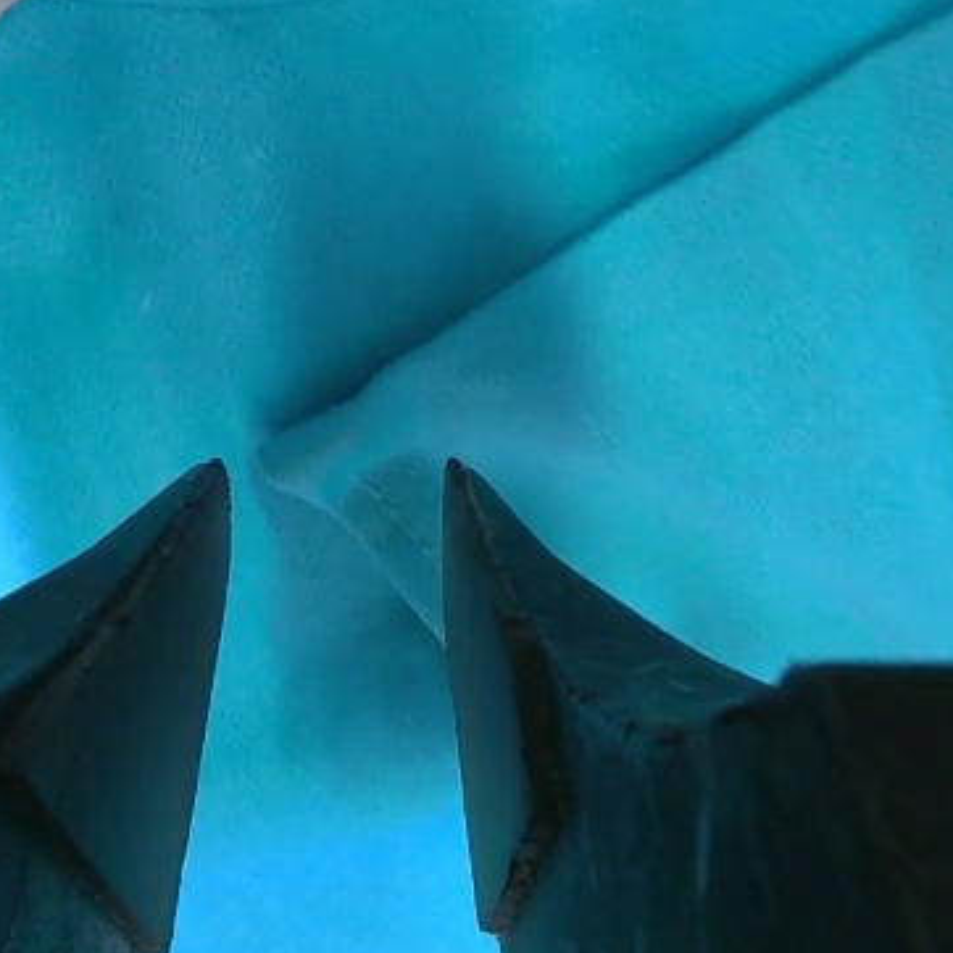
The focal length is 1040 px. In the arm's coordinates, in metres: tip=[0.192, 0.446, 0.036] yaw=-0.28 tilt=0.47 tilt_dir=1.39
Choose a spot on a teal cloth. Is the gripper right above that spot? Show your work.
Teal cloth: at (691, 156)
Where the gripper would land: (337, 455)
Error right in the image ≈ 0.049 m
Error up in the image ≈ 0.045 m
Image right, in the arm's axes = (cos(yaw), sin(yaw)) = (cos(-0.28), sin(-0.28)) = (0.961, -0.276)
Image up, in the arm's axes = (-sin(yaw), cos(yaw)) = (0.276, 0.961)
Move = error right × image right + error up × image up = 0.049 × (0.961, -0.276) + 0.045 × (0.276, 0.961) = (0.060, 0.030) m
Goal = tip + move = (0.192, 0.446) + (0.060, 0.030) = (0.252, 0.476) m
Distance to move = √(0.060² + 0.030²) = 0.067 m
Lined up (within 0.02 m)? 0.067 ≥ 0.02, so no
